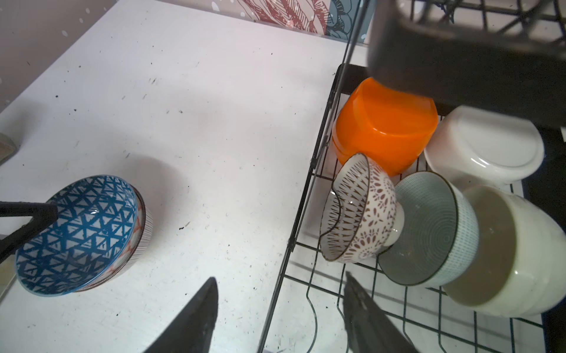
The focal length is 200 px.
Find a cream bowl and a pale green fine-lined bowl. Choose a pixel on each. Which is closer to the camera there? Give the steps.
Cream bowl: at (505, 244), depth ~ 15.9 cm
Pale green fine-lined bowl: at (429, 226), depth ~ 19.8 cm
Compare the depths: 15.9 < 19.8
Closer: cream bowl
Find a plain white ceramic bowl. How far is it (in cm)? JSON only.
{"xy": [483, 146], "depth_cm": 22.7}
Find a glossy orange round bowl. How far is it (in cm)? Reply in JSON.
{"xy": [382, 128], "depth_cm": 21.3}
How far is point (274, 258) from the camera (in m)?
0.26
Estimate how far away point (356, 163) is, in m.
0.24
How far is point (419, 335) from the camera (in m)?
0.22
